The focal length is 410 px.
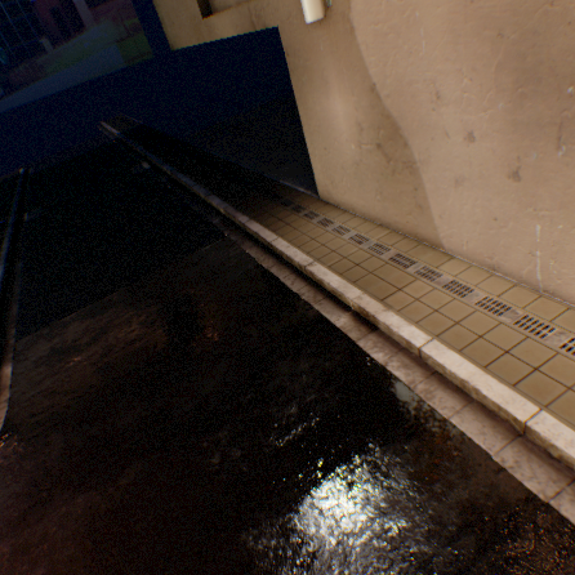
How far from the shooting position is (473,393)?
14.2 ft

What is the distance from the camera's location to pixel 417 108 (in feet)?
18.1

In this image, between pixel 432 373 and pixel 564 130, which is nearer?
pixel 564 130

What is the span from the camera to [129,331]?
7358 millimetres

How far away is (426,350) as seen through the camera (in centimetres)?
486

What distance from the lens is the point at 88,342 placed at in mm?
7455

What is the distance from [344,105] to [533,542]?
20.4ft

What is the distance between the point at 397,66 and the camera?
17.9ft

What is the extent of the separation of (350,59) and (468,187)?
103 inches

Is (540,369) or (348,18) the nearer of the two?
(540,369)

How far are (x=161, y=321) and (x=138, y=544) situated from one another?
3.91 m

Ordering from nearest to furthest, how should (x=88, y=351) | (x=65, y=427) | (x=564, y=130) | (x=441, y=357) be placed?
(x=564, y=130) < (x=441, y=357) < (x=65, y=427) < (x=88, y=351)

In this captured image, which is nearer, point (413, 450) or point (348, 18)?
point (413, 450)

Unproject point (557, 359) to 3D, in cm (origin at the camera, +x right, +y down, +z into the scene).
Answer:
(280, 75, 429)

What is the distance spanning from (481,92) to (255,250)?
498 cm

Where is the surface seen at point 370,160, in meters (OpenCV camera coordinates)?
(1.36, -2.07, 6.93)

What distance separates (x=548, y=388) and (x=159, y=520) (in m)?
4.18

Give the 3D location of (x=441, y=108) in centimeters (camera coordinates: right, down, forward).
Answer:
(187, -216, 516)

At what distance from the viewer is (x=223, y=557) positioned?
3.74m

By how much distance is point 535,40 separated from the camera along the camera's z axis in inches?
153

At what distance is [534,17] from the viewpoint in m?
3.80

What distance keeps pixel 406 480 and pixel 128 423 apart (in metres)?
3.68

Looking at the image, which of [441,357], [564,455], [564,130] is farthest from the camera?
[441,357]
